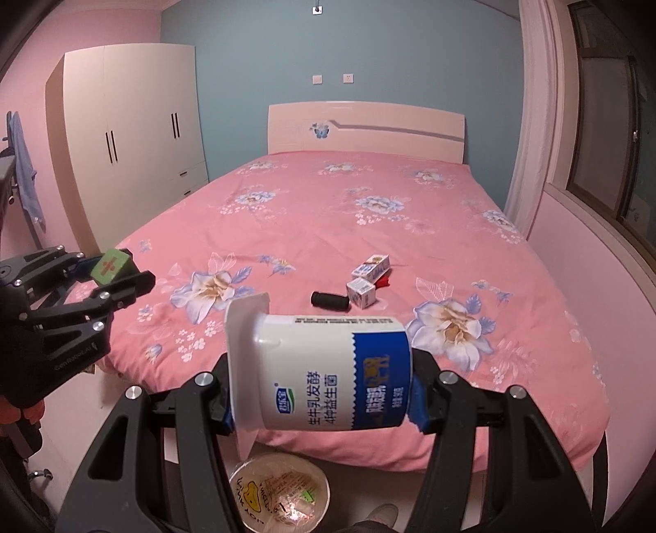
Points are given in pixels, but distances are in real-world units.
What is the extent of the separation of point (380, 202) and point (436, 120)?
1.323 metres

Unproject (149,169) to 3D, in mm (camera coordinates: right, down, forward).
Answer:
(-1603, -911, 1762)

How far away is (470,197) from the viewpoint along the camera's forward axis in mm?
1204

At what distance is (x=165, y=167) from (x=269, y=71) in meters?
1.358

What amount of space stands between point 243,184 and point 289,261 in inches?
37.57

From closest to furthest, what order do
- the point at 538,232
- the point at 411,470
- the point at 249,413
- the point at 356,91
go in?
the point at 249,413 → the point at 411,470 → the point at 538,232 → the point at 356,91

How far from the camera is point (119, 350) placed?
429mm

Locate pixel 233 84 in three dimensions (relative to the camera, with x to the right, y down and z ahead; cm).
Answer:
(-93.5, -187.3, 192.6)

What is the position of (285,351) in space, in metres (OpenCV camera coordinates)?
(-0.013, 0.027, 0.079)

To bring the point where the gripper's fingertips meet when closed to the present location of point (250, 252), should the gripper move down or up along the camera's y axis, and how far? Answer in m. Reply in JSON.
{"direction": "up", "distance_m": 0.086}

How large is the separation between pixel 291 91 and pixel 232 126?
746 millimetres

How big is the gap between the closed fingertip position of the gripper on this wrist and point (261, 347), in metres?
0.056

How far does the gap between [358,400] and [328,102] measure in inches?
91.55

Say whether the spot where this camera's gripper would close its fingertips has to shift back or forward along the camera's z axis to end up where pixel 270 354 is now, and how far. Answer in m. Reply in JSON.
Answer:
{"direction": "back", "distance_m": 0.052}

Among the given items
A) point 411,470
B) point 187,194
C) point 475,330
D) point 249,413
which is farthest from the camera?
point 187,194

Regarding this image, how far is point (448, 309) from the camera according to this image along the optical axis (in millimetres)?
538

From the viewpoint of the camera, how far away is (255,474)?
1.640 feet

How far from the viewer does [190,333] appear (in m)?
0.508

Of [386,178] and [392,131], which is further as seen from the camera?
[392,131]

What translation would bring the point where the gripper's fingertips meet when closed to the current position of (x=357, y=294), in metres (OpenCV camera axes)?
(0.069, 0.019, 0.420)

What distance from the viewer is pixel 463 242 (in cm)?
79.2

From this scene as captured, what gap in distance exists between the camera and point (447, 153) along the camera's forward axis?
1.822 m

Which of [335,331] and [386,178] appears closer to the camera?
[335,331]

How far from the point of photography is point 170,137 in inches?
74.62

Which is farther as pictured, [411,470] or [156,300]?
[156,300]

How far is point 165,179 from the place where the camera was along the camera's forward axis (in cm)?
198.3

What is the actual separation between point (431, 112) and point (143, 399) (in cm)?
232.5
